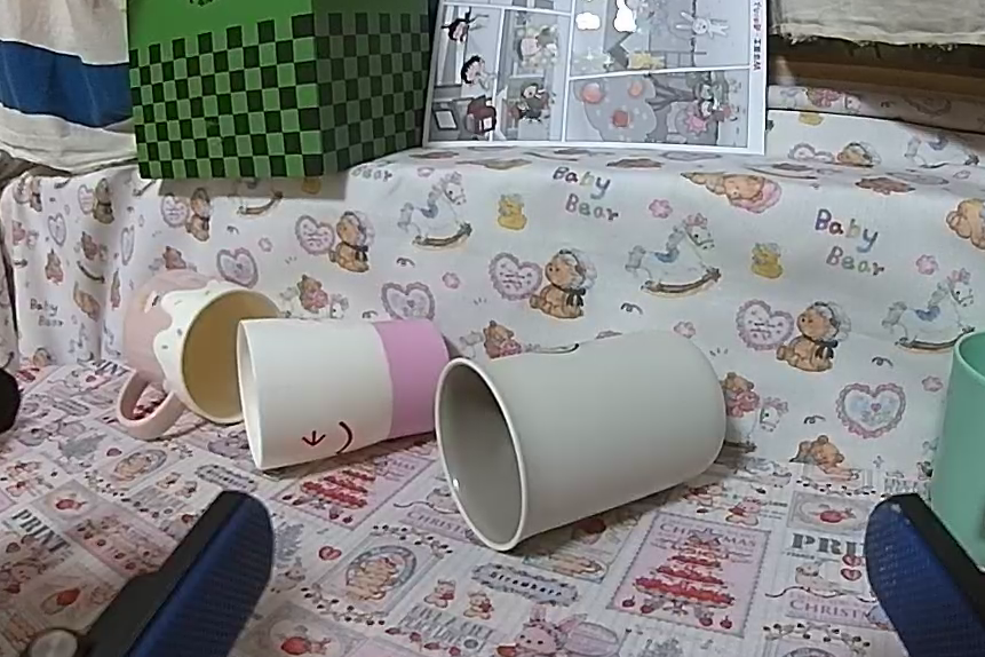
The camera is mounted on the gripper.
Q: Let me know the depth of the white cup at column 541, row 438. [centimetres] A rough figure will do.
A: Around 26 cm.
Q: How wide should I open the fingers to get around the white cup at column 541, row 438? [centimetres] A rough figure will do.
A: Around 7 cm.
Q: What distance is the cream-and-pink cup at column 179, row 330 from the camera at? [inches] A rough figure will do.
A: Around 14 in.
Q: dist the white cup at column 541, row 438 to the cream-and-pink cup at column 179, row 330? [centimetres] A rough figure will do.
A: Around 23 cm.
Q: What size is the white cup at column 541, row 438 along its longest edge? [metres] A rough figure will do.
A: Around 0.13 m.
